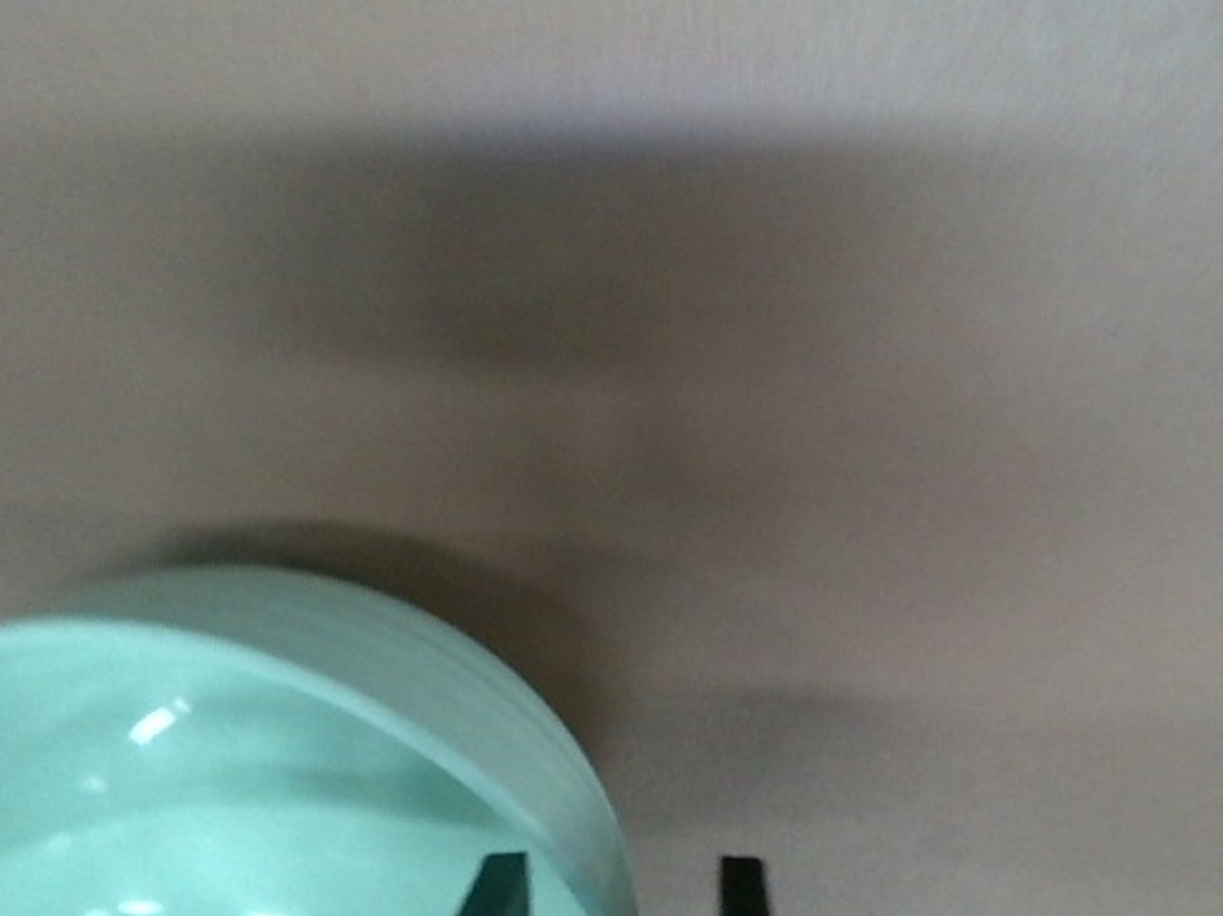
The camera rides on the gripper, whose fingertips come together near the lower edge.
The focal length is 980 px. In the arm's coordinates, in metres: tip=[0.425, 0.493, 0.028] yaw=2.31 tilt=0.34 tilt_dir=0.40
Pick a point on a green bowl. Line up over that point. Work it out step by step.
Green bowl: pixel (162, 788)
Where the gripper would land: (655, 791)
Error right in the image: about -0.096 m
Error up in the image: about 0.003 m
Image right, in the arm's axes = (cos(yaw), sin(yaw)) = (cos(2.31), sin(2.31)) = (-0.674, 0.739)
Image up, in the arm's axes = (-sin(yaw), cos(yaw)) = (-0.739, -0.674)
Move = error right * image right + error up * image up = -0.096 * (-0.674, 0.739) + 0.003 * (-0.739, -0.674) = (0.062, -0.073) m
Target = tip + move = (0.425, 0.493) + (0.062, -0.073) = (0.487, 0.420) m
Distance to move = sqrt(0.062^2 + (-0.073)^2) = 0.096 m
Lined up before the move (within 0.02 m)? 0.096 >= 0.02, so no
